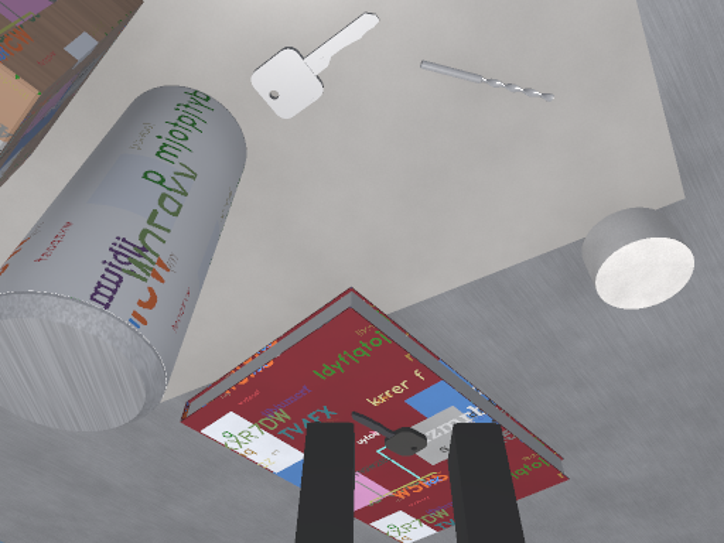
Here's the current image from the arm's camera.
How far does the cap located at 637,258 sit from the book located at 378,386?

About 6.0 inches apart.

Along the viewing direction, how far away is the book located at 378,386?

It's roughly 13.1 inches from the lens.

between the can located at 119,265 and the cap located at 637,258 which is further from camera

The cap, it's more distant.

